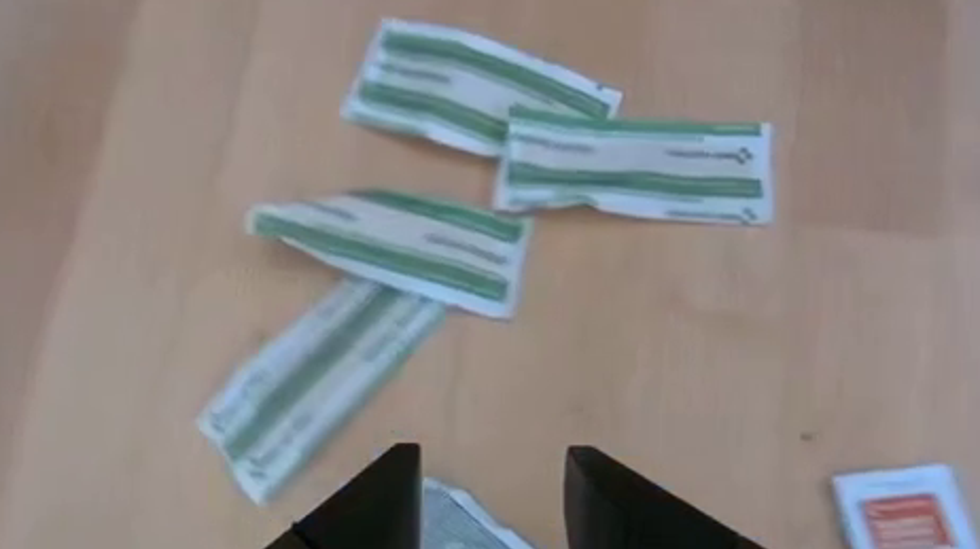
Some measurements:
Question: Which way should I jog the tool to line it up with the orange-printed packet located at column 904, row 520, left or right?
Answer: Right.

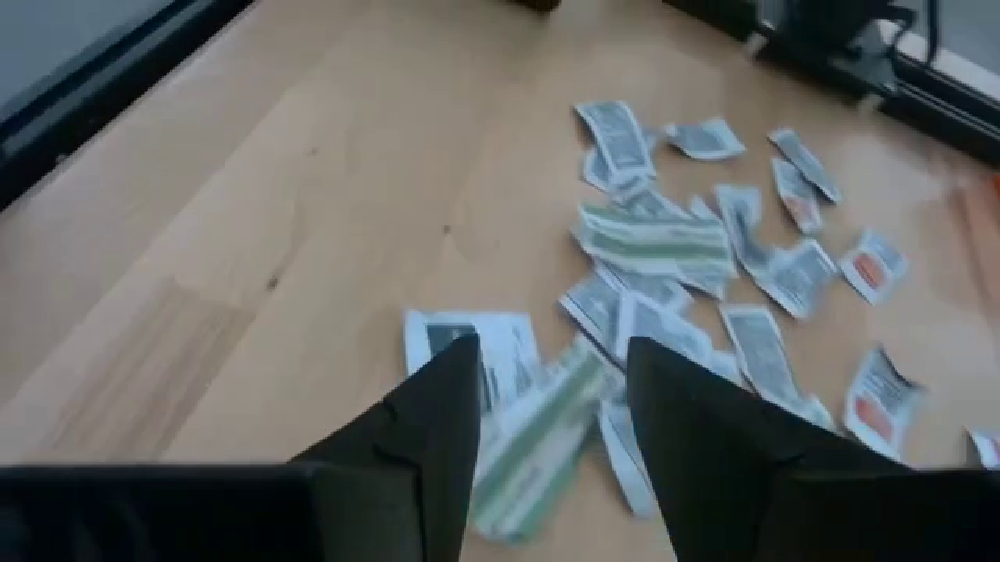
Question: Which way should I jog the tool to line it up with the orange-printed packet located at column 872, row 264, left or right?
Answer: Right.

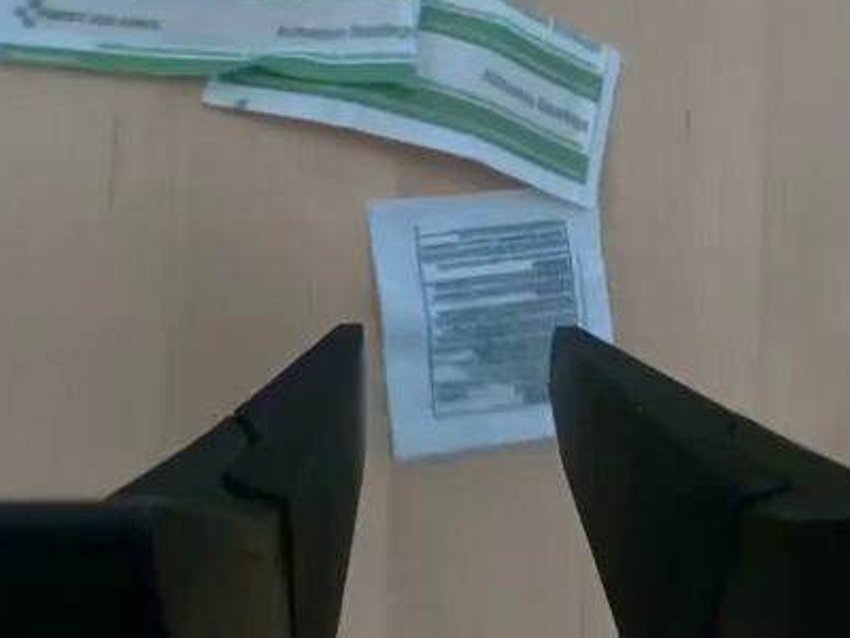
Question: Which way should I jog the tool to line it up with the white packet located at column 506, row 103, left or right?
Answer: Right.

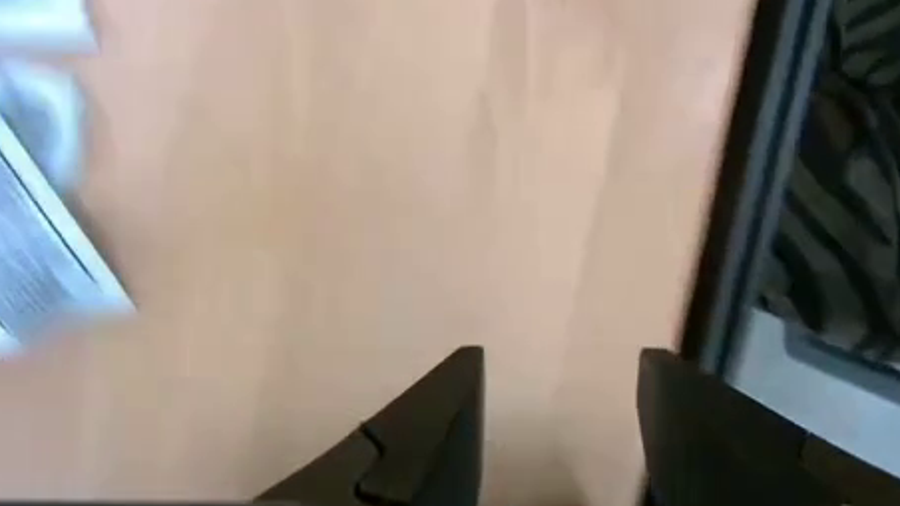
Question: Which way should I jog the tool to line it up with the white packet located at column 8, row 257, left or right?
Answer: Left.

